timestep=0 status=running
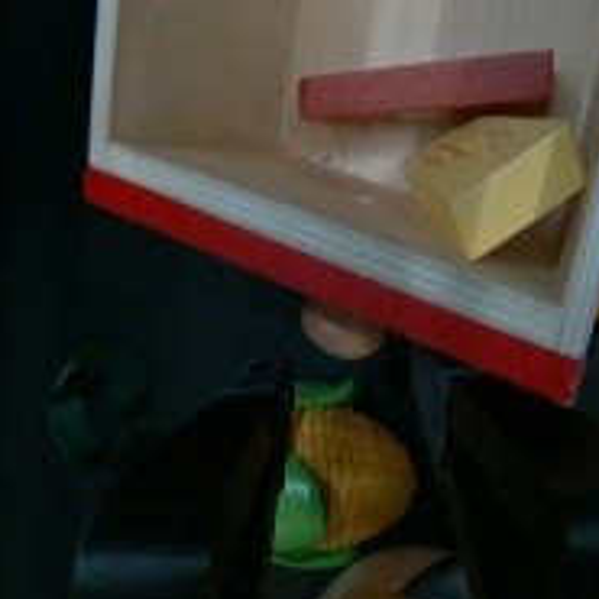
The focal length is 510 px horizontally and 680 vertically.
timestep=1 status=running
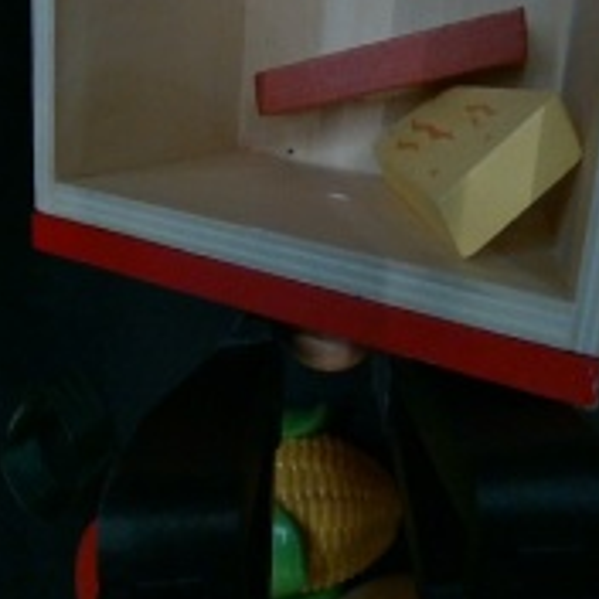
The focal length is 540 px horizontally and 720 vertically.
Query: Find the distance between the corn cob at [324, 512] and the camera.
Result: ~17.9 cm
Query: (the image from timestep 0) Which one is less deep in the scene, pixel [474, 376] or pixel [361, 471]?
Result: pixel [474, 376]
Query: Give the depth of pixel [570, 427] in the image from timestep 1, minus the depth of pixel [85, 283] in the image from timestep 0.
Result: -18.5 cm
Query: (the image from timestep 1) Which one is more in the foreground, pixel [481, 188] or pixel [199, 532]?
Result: pixel [199, 532]
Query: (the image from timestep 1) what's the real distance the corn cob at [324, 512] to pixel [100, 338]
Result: ~11.9 cm
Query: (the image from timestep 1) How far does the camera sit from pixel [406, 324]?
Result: ~8.8 cm
